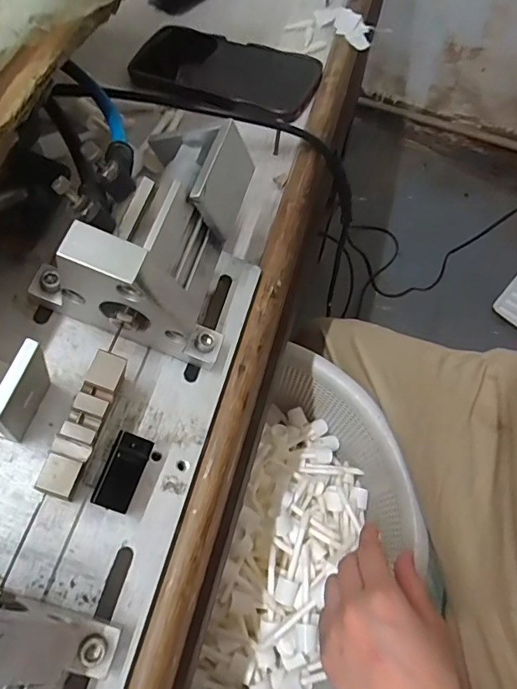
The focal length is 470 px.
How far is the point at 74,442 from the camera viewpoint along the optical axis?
215mm

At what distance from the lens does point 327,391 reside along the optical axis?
0.503m

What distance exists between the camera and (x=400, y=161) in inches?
58.64

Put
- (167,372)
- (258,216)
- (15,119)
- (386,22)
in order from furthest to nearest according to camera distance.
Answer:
(386,22)
(258,216)
(167,372)
(15,119)

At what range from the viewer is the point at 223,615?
0.437 m

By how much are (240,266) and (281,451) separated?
0.249 meters

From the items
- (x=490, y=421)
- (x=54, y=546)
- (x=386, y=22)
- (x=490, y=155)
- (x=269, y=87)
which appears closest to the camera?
(x=54, y=546)

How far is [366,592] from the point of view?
29.6 centimetres

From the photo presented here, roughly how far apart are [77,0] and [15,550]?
26.4cm

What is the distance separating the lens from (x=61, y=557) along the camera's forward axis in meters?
0.223

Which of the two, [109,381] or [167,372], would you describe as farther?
[167,372]

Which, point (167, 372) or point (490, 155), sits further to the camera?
point (490, 155)

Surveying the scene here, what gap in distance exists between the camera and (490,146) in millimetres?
1329

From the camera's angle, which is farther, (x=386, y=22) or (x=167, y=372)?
(x=386, y=22)

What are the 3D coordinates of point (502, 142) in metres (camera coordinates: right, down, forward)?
(0.664, -0.550, 1.303)

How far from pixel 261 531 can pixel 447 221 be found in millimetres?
1150

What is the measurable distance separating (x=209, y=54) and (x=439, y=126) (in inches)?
45.23

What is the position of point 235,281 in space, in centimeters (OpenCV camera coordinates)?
(-1.5, -4.1, 30.8)

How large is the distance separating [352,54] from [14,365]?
42.5cm

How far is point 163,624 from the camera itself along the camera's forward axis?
0.759ft

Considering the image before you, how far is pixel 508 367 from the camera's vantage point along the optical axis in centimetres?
43.5

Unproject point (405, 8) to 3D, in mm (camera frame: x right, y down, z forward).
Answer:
(359, -821, 1159)

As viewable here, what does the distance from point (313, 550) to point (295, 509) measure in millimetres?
47
